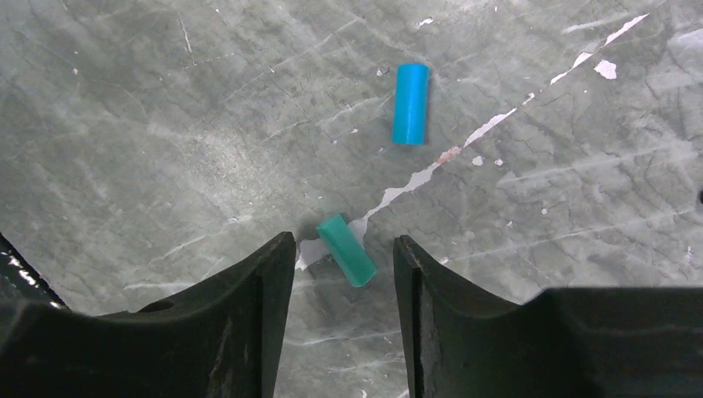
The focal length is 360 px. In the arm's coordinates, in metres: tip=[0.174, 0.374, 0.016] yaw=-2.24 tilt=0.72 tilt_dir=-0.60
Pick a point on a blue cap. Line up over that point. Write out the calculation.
Blue cap: at (410, 103)
Spot straight below the gripper: (344, 240)
Offset right in the image ≈ 0.026 m
Offset up in the image ≈ 0.056 m
Image right, in the arm's axes = (cos(yaw), sin(yaw)) = (cos(-2.24), sin(-2.24)) = (-0.620, -0.784)
Image up, in the arm's axes = (-sin(yaw), cos(yaw)) = (0.784, -0.620)
Move = offset right × image right + offset up × image up = 0.026 × (-0.620, -0.784) + 0.056 × (0.784, -0.620) = (0.028, -0.055) m
New position = tip + move = (0.174, 0.374) + (0.028, -0.055) = (0.202, 0.319) m
Length of the move = √(0.028² + (-0.055)²) = 0.062 m
Lined up already (within 0.02 m)? 0.062 ≥ 0.02, so no
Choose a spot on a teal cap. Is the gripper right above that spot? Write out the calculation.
Teal cap: at (345, 249)
Spot straight below the gripper: (344, 240)
Offset right in the image ≈ 0.000 m
Offset up in the image ≈ -0.004 m
Image right, in the arm's axes = (cos(yaw), sin(yaw)) = (cos(-2.24), sin(-2.24)) = (-0.620, -0.784)
Image up, in the arm's axes = (-sin(yaw), cos(yaw)) = (0.784, -0.620)
Move = offset right × image right + offset up × image up = 0.000 × (-0.620, -0.784) + (-0.004) × (0.784, -0.620) = (-0.003, 0.002) m
New position = tip + move = (0.174, 0.374) + (-0.003, 0.002) = (0.171, 0.376) m
Length of the move = √((-0.003)² + 0.002²) = 0.004 m
Lined up (within 0.02 m)? 0.004 < 0.02, so yes
